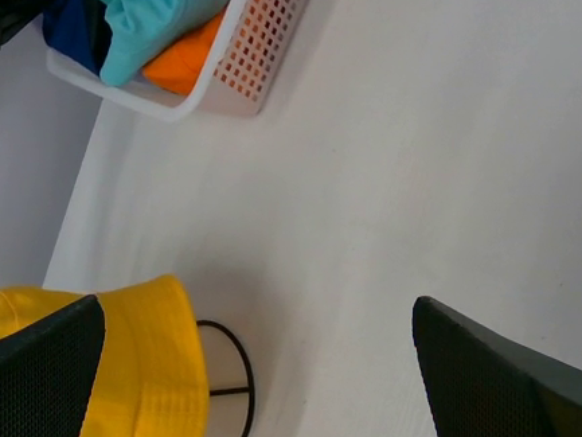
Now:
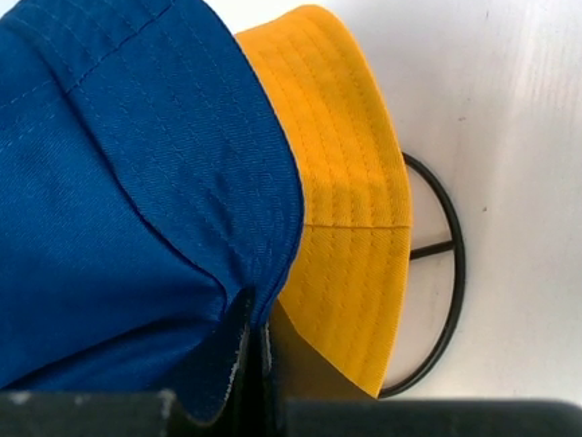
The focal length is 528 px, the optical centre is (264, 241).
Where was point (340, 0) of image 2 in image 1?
[248, 216]
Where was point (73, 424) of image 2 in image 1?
on the gripper
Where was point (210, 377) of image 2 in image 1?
on the gripper
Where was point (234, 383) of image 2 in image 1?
on the gripper
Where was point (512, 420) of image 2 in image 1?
on the gripper
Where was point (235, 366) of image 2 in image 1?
on the gripper
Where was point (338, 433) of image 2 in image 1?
on the gripper
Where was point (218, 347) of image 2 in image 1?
on the gripper
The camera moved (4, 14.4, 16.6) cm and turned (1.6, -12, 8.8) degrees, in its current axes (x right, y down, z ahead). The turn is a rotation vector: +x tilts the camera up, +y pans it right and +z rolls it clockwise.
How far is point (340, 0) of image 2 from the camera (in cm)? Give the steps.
In image 1: (248, 216)
Lens distortion: small
Without the rotation = (248, 216) rotated by (-1.6, 12, -8.8) degrees = (357, 225)
Disparity in y = 225 − 0 = 225 px
Pixels from centre = 225 − 241 = -16 px
Depth = (focal length × move down − pixels from centre × move ahead) ÷ disparity = (528 × 14.4 − (-16) × 16.6) ÷ 225 = (7603.2 − (-265.6)) ÷ 225 = 7868.8 ÷ 225 = 35.0 cm
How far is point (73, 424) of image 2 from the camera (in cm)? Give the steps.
In image 1: it moves with the camera, so can't triangulate
Estimated depth ≈ 3.4 cm
